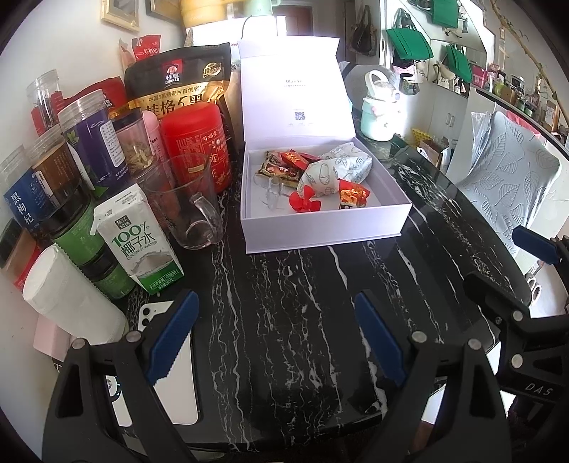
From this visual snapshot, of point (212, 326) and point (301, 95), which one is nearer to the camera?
point (212, 326)

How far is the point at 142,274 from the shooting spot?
0.715ft

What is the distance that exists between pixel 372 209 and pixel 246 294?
7.06 inches

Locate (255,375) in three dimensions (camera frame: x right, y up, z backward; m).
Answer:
(-0.021, -0.142, -0.176)

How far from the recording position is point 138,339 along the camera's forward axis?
0.065 meters

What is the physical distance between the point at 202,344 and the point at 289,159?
300 mm

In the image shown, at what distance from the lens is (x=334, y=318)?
21.4 cm

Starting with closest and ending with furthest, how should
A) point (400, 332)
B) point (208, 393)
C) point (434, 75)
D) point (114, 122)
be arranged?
point (400, 332) < point (208, 393) < point (114, 122) < point (434, 75)

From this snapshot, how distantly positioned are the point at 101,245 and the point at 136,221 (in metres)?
0.067

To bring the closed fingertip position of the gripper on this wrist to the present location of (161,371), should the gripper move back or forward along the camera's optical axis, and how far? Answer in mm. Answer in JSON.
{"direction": "back", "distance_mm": 68}

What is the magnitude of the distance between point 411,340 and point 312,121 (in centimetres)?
41.6

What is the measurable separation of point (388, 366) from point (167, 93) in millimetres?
486

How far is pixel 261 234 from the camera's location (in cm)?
26.0

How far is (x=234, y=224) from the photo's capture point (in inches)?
12.65

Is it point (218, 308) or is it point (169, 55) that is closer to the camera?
point (218, 308)

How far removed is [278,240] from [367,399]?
0.687 feet

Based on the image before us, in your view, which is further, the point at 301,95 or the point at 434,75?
the point at 434,75

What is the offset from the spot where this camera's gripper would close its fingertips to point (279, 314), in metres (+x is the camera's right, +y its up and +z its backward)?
(0.003, -0.057, -0.092)

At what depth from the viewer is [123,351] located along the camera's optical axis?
56 mm

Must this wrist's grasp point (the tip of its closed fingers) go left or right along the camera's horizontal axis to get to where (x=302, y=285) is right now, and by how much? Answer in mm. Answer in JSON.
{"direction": "right", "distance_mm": 29}

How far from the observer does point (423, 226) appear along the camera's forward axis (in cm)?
29.5

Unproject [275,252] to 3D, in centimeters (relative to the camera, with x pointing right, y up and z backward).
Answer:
(-0.2, -3.1, -28.1)

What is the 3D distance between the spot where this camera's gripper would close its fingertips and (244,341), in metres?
0.113

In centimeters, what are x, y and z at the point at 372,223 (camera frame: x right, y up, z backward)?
(12.3, 0.7, -26.3)

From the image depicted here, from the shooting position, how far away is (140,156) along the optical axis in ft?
0.772

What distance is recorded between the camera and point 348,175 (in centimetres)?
30.3

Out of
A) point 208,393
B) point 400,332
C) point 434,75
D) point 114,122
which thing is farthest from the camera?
point 434,75
